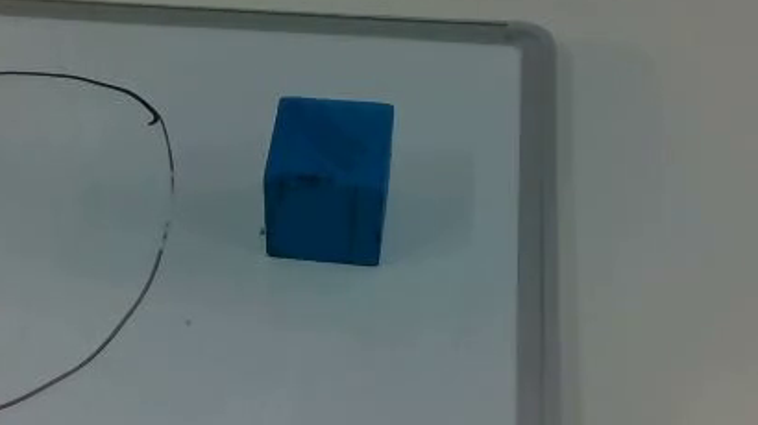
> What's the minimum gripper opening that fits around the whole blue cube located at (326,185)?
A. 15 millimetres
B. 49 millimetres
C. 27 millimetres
B. 49 millimetres
